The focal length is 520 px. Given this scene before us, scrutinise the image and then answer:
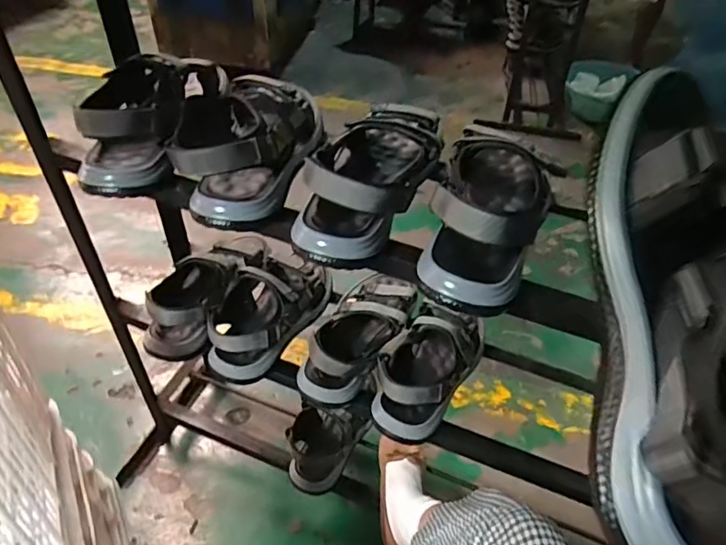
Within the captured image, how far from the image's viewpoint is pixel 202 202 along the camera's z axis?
526 millimetres

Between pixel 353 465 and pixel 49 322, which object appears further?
pixel 49 322

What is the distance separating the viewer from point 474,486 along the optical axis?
0.965m

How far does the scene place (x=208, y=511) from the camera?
100.8cm

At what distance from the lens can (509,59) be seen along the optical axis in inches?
98.35

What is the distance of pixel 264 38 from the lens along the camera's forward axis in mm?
2166

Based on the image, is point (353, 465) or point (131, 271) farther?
point (131, 271)

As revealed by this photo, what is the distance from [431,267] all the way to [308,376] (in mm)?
326

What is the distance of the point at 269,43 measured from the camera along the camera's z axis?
219.9 centimetres

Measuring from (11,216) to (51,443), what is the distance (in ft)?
3.665

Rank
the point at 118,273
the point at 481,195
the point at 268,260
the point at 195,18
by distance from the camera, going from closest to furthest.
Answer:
the point at 481,195
the point at 268,260
the point at 118,273
the point at 195,18

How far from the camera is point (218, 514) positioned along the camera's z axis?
100.5 cm

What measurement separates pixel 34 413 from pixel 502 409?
914 millimetres

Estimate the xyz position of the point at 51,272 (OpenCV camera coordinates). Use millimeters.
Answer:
(-875, -1, 1456)

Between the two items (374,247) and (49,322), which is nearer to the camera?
(374,247)

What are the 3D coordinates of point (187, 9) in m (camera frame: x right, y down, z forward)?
(-0.711, -1.063, 2.095)

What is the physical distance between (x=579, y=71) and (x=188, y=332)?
7.978 ft

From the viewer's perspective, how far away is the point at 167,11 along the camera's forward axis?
2.071m

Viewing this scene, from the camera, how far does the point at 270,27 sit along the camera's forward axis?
2.198 m

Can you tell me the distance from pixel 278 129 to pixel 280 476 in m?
0.755

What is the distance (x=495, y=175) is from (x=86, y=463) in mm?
840

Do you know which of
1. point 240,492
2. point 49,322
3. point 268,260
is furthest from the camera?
point 49,322

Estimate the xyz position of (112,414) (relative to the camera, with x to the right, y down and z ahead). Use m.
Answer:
(-0.556, 0.315, 1.150)
